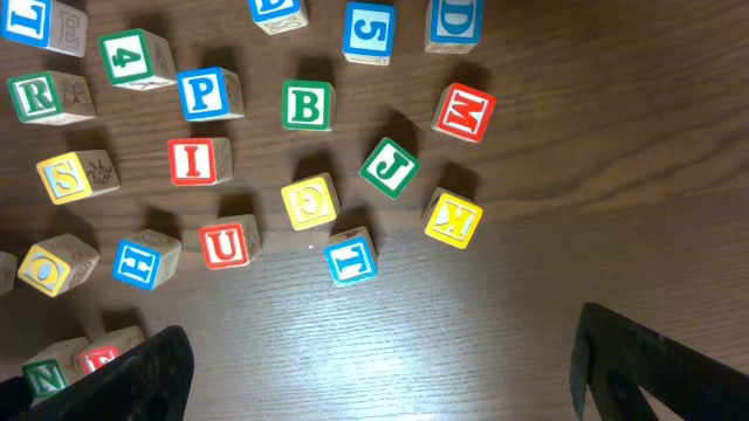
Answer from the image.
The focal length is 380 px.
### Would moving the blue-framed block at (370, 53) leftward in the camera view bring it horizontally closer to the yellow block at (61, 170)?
yes

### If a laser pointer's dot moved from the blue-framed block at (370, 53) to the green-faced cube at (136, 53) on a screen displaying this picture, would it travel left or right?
left

